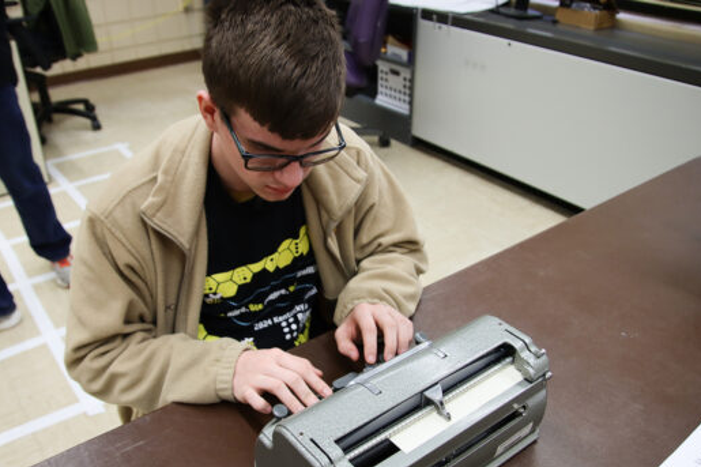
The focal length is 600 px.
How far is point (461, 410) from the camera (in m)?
0.681
